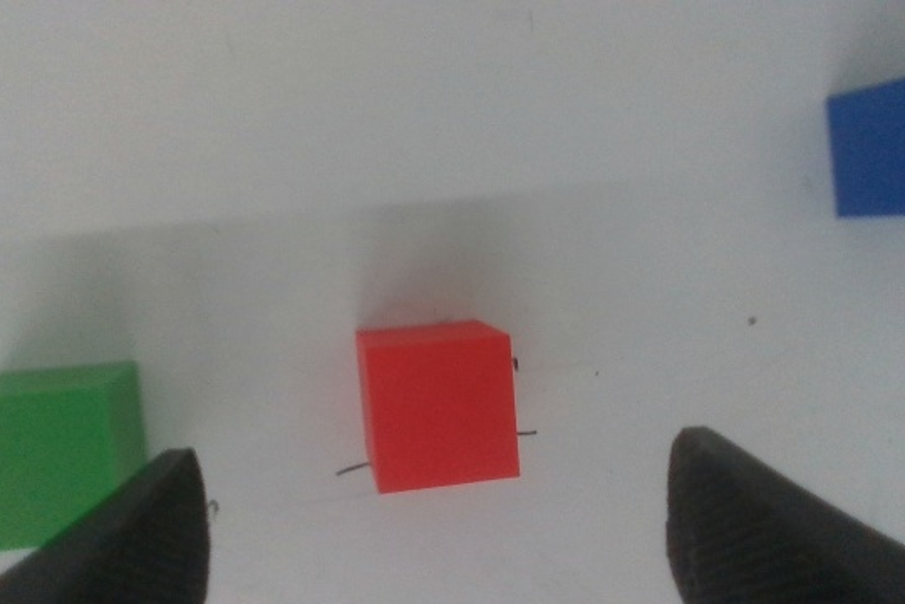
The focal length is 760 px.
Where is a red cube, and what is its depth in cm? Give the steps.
Pixel: (438, 403)
Endpoints: (364, 412), (516, 397)
Apparent span = √((516 - 364)² + (412 - 397)²) = 153 px
Actual span ≈ 4.8 cm
Depth = focal length × actual span / apparent span = 760 × 4.8 / 153 = 23.8 cm
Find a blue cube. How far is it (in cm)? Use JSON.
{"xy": [892, 141], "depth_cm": 29.8}
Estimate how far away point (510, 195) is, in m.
0.30
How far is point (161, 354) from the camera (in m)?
0.28
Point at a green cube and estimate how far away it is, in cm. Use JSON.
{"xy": [42, 453], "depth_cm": 23.2}
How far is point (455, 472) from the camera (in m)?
0.24
